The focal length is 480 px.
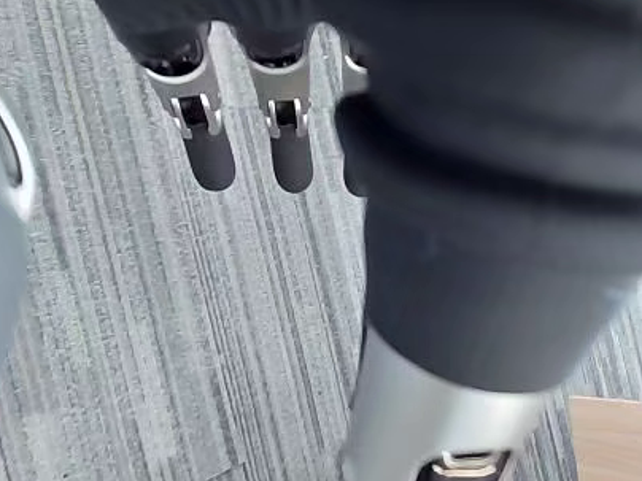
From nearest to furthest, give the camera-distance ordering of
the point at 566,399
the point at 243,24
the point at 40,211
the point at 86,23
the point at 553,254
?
the point at 553,254, the point at 243,24, the point at 40,211, the point at 86,23, the point at 566,399

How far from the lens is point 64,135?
602mm

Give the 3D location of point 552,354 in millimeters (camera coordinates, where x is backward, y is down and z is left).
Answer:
(-51, 13, -25)

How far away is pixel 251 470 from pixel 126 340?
0.818ft

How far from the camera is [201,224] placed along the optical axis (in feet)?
2.23

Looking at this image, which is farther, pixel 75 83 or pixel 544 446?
pixel 544 446

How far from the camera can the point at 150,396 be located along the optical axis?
1.971ft

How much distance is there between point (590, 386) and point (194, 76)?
1.30 metres

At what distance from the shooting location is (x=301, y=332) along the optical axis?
74.1 centimetres

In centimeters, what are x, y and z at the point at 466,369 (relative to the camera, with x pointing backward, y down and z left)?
(-5.3, 1.4, -1.6)

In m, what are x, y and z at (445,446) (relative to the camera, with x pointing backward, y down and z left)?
(-0.059, 0.026, -0.016)

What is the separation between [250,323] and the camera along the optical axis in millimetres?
695

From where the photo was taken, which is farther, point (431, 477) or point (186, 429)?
point (186, 429)

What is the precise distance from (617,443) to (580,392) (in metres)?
0.22

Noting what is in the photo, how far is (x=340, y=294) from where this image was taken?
79.8 cm

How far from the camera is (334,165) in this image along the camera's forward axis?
33.01 inches

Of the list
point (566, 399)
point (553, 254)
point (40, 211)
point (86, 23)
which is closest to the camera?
point (553, 254)

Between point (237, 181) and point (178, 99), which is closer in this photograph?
point (178, 99)

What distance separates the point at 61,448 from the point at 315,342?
1.178 feet

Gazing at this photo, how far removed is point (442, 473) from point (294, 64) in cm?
10.7

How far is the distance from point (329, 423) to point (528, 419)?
28.85 inches

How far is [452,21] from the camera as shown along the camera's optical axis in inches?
1.67

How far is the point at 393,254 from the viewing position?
2.08 inches
